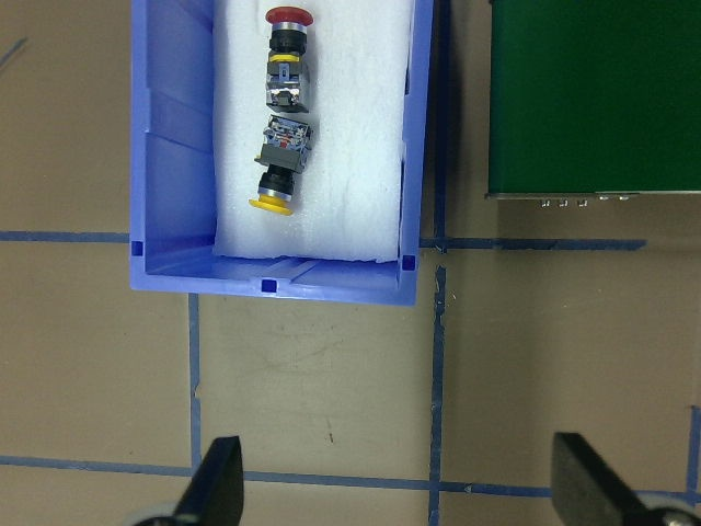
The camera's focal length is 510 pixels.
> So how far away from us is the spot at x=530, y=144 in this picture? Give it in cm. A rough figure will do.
About 39cm
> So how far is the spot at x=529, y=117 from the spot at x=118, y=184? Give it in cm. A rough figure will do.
About 38cm
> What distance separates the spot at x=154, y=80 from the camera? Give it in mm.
About 356mm
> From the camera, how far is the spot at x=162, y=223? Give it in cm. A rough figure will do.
About 38cm
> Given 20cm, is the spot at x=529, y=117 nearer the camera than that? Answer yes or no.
No
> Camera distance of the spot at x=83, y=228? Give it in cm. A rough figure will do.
About 50cm
